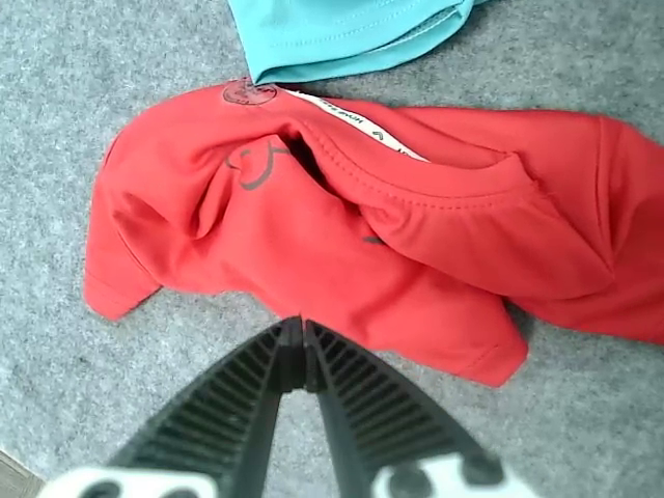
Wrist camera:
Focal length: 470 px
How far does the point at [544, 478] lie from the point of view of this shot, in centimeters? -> Approx. 22 cm
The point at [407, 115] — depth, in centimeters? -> Approx. 21 cm
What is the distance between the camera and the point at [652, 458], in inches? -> Approx. 8 in
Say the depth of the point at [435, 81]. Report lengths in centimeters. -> Approx. 22 cm
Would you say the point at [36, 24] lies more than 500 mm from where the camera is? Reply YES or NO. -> NO
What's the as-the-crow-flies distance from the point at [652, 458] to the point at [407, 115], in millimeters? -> Approx. 190 mm
